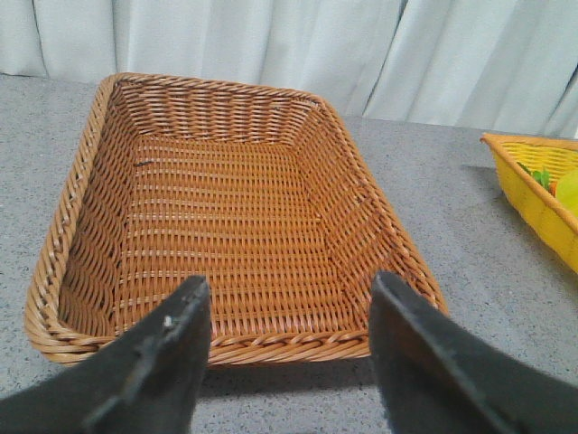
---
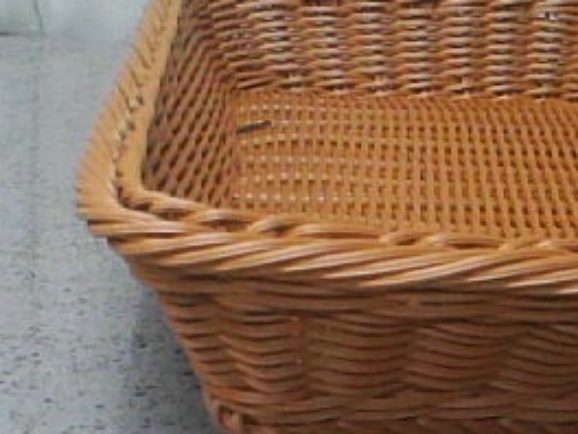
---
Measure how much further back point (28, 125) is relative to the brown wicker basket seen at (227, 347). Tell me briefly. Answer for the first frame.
Approximately 9.2 inches.

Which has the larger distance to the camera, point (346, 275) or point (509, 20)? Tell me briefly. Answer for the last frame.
It would be point (509, 20).

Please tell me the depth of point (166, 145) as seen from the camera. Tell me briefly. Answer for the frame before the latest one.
It's 18.5 inches away.

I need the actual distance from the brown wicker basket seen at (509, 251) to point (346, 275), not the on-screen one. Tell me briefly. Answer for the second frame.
Roughly 1.3 inches in a straight line.

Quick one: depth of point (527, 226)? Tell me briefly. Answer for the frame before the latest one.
Close to 20.3 inches.

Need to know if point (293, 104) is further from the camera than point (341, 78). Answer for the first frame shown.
nope

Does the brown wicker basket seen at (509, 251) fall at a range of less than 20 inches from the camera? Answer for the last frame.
yep

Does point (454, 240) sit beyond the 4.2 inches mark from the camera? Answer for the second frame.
yep

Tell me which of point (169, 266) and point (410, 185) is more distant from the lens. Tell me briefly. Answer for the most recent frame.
Point (410, 185), I'd say.

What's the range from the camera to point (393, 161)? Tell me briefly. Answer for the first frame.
Its depth is about 22.9 inches.

